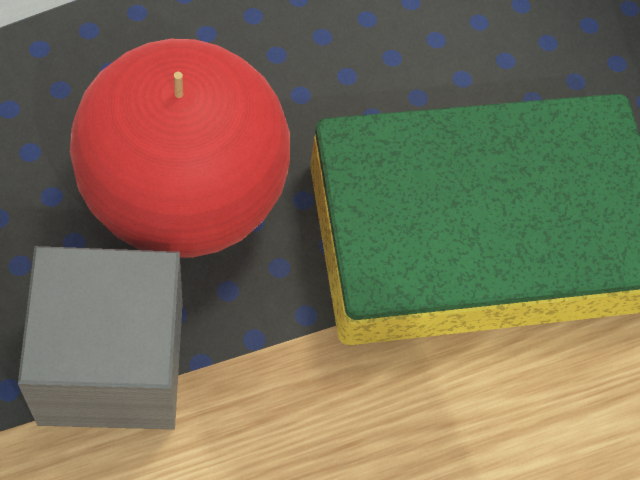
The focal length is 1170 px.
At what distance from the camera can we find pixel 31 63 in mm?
421

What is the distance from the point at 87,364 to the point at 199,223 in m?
0.05

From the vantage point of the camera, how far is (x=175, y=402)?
361 mm

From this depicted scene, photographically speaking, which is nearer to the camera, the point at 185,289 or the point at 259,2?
the point at 185,289

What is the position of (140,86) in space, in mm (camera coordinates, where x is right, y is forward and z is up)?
(-53, 347, 46)

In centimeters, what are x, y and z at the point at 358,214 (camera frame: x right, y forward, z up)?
(1.2, 37.2, 0.8)

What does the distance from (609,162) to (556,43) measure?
0.07 m

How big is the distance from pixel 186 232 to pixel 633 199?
0.481 feet

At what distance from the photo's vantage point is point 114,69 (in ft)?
1.17

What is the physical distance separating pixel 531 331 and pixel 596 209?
0.05 meters

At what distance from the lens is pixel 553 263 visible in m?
0.37

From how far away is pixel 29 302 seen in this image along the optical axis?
336mm

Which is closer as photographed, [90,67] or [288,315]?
[288,315]

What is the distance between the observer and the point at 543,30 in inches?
17.57

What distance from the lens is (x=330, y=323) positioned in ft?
1.27

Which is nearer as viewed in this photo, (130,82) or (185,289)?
(130,82)

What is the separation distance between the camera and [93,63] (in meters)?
0.42
